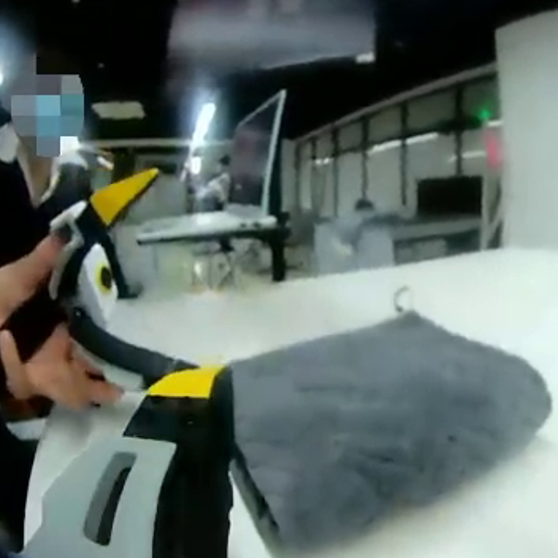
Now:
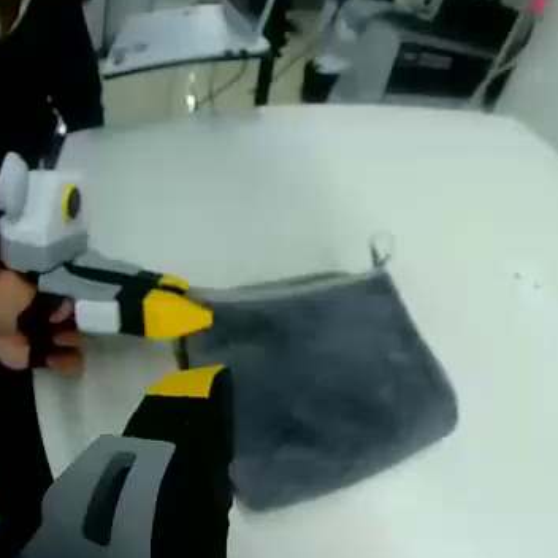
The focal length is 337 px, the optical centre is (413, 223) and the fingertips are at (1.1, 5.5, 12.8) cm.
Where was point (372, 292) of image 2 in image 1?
[403, 326]
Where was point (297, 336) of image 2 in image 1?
[330, 363]
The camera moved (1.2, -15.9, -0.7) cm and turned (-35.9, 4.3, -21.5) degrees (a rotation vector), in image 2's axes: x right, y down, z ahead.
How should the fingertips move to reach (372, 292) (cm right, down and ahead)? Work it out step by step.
In image 1: (403, 326)
Lens distortion: small
With the camera's turn undone = (403, 326) rotated by (35.9, -4.3, 21.5) degrees = (380, 96)
Disparity in y = 96 - 292 = -196 px
Pixels from centre = 96 - 223 = -127 px
Depth = (focal length * move down - pixels from centre * move ahead) / disparity = (337 * (-15.9) - (-127) * (-0.7)) / (-196) = (-5358.3 - 88.9) / (-196) = -5447.2 / (-196) = 27.8 cm
Right of the camera = (x - centre x) * depth / focal length = (372 - 413) * 27.8 / 337 = -3.4 cm
Down from the camera = (y - centre y) * depth / focal length = (292 - 223) * 27.8 / 337 = 5.7 cm
Offset = (right, down, depth) - fingertips = (-3.4, 5.7, 27.8) - (1.1, 5.5, 12.8) = (-4.5, 0.2, 15.0) cm
Between the fingers? no
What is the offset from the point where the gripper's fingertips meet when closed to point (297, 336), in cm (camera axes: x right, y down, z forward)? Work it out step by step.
In image 1: (330, 363)
Lens distortion: significant, but it mostly cancels in the depth
With the camera's turn undone = (330, 363) rotated by (35.9, -4.3, 21.5) degrees = (299, 103)
Disparity in y = 103 - 336 = -233 px
Pixels from centre = 103 - 223 = -120 px
Depth = (focal length * move down - pixels from centre * move ahead) / disparity = (337 * (-15.9) - (-120) * (-0.7)) / (-233) = (-5358.3 - 84) / (-233) = -5442.3 / (-233) = 23.4 cm
Right of the camera: about -8.8 cm
Down from the camera: about 8.5 cm
Offset = (right, down, depth) - fingertips = (-8.8, 8.5, 23.4) - (1.1, 5.5, 12.8) = (-9.9, 3.0, 10.6) cm
Between the fingers? no
